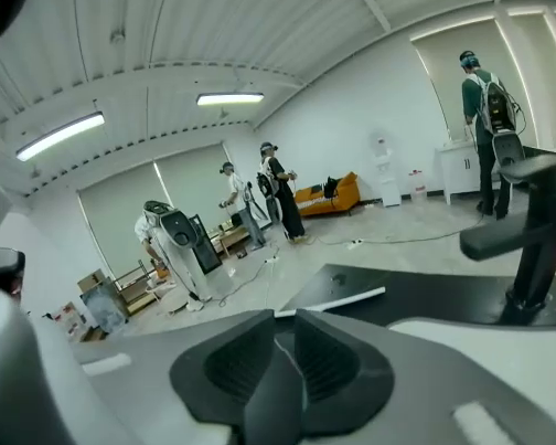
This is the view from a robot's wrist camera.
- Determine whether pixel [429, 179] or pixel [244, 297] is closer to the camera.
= pixel [244, 297]
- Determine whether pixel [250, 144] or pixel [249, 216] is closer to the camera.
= pixel [249, 216]
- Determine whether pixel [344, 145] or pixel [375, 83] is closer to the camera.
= pixel [375, 83]
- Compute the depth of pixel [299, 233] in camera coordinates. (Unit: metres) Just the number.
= 2.64
